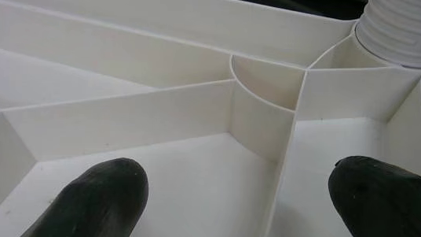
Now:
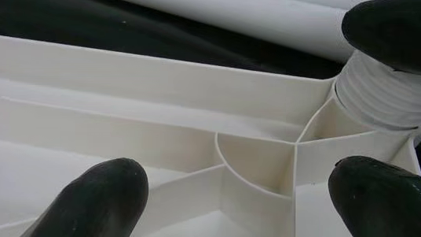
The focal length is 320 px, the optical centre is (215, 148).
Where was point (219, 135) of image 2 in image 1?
[234, 57]
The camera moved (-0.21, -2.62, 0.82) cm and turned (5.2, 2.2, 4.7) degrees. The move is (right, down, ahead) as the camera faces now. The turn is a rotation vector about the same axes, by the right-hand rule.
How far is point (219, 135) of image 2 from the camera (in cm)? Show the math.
Same point in image 1: (234, 57)
Lens distortion: small
Corrected for the turn = (234, 57) rotated by (-5.2, -2.2, -4.7) degrees = (215, 87)
Shift in y = 87 - 135 = -48 px
Pixels from centre = 87 - 148 = -61 px
Depth = (focal length × move down - pixels from centre × move ahead) / shift = (320 × (-2.62) - (-61) × 0.82) / (-48) = (-838.4 - (-50.02)) / (-48) = -788.38 / (-48) = 16.4 cm
